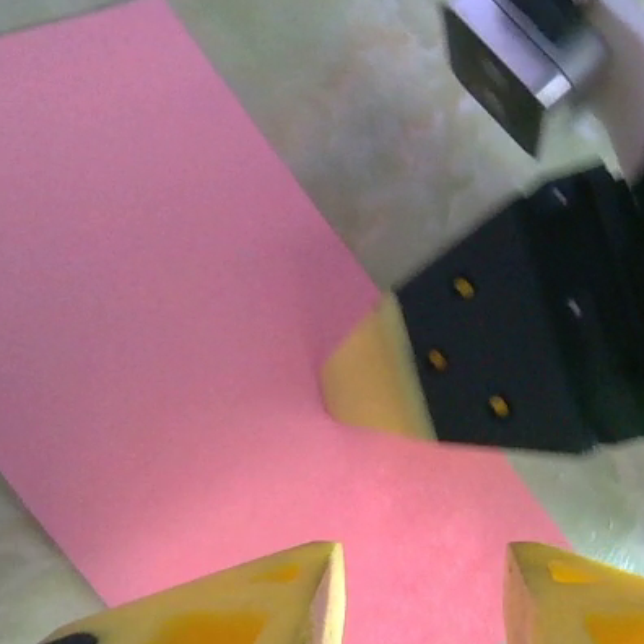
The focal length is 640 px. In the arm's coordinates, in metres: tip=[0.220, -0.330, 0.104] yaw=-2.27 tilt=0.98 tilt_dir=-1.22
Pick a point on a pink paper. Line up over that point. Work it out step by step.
Pink paper: at (129, 295)
Spot straight below the gripper: (216, 528)
Error right in the picture ≈ -0.030 m
Error up in the picture ≈ 0.058 m
Picture right, in the arm's axes = (cos(yaw), sin(yaw)) = (cos(-2.27), sin(-2.27)) = (-0.644, -0.765)
Picture up, in the arm's axes = (-sin(yaw), cos(yaw)) = (0.765, -0.644)
Move = error right × picture right + error up × picture up = -0.030 × (-0.644, -0.765) + 0.058 × (0.765, -0.644) = (0.064, -0.014) m
Target = tip + move = (0.220, -0.330) + (0.064, -0.014) = (0.284, -0.344) m
Length of the move = √(0.064² + (-0.014)²) = 0.066 m
Lined up before the move (within 0.02 m)? 0.066 ≥ 0.02, so no
